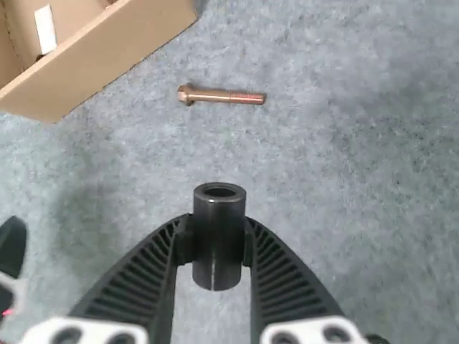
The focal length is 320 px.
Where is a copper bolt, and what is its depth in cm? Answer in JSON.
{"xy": [221, 94], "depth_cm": 28.2}
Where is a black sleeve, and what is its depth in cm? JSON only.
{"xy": [218, 236], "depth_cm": 11.1}
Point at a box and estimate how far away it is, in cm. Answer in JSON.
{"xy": [93, 54], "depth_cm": 27.4}
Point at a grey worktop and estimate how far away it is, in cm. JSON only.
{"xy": [358, 143], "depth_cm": 25.8}
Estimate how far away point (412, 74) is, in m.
0.253
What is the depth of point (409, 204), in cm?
24.5
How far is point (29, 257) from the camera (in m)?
0.324
